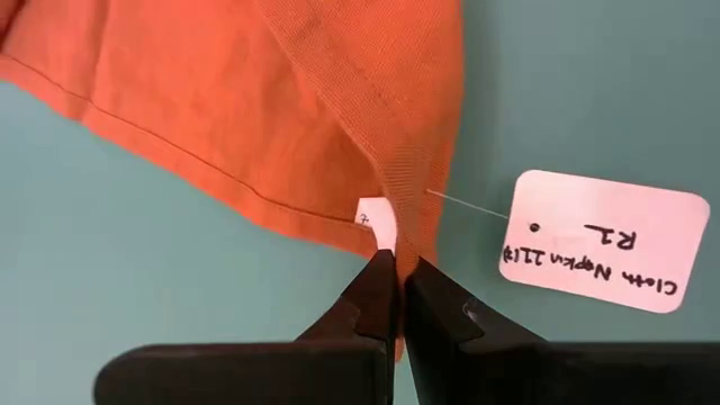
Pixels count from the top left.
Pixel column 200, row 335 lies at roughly 16.9 cm from the camera.
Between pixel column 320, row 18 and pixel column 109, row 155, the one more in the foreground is pixel column 320, row 18.
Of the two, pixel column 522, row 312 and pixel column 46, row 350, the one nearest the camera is pixel column 522, row 312.
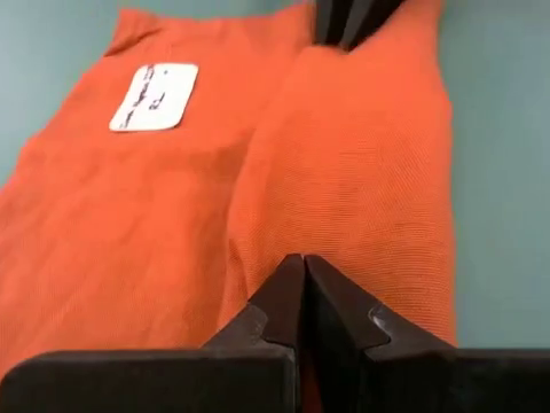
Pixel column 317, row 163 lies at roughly 12.0 cm from the camera.
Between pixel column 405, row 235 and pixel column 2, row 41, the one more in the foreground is pixel column 405, row 235.
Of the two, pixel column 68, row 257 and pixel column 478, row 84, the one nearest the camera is pixel column 68, row 257.
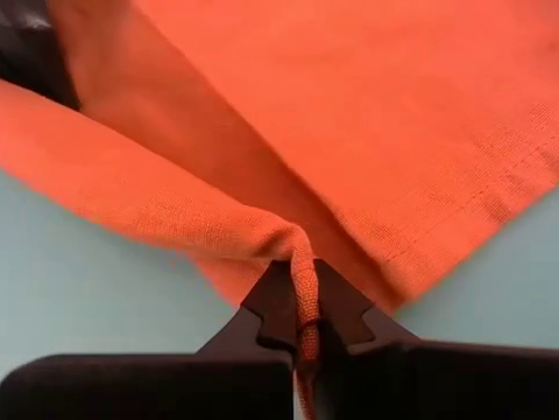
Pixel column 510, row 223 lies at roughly 13.9 cm from the camera.
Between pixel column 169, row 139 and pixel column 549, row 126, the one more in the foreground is pixel column 549, row 126.
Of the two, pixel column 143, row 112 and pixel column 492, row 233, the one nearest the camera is pixel column 492, row 233.
